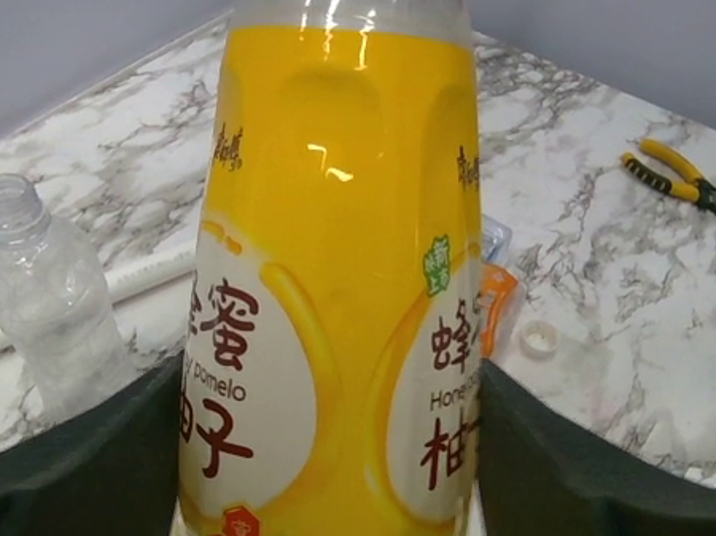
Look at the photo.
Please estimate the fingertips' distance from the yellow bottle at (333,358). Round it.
4 centimeters

